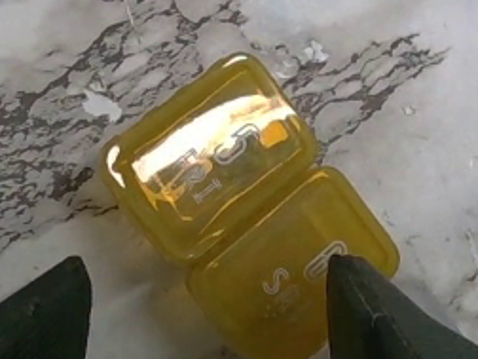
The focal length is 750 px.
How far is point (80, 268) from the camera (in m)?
0.138
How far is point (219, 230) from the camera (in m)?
0.146
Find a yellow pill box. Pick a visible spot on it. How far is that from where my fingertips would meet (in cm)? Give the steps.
Where the fingertips would meet: at (207, 273), depth ≈ 14.9 cm
Yellow pill box: at (213, 175), depth ≈ 14.7 cm
Ahead = object depth − fingertip depth = 14.7 − 14.9 = -0.2 cm
Right of the fingertips ≈ 0.1 cm
Down from the fingertips ≈ -2.0 cm
Total distance = √(ahead² + right² + down²) = √((-0.2)² + 0.1² + (-2.0)²) = 2.0 cm
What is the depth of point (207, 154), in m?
0.147
